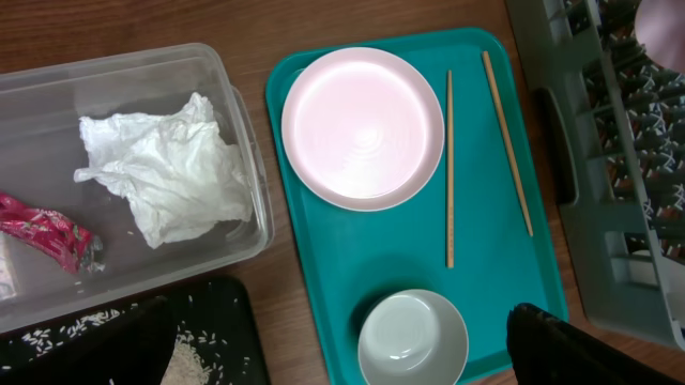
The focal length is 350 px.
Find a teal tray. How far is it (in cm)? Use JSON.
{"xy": [503, 266], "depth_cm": 43.1}
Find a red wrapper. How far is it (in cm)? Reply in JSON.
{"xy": [44, 231], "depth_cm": 32.2}
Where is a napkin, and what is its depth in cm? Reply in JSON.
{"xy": [166, 170], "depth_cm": 34.0}
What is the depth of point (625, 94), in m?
0.451
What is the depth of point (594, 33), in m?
0.357
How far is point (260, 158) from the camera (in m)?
0.388
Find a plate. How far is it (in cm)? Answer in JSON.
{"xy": [362, 126], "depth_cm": 40.8}
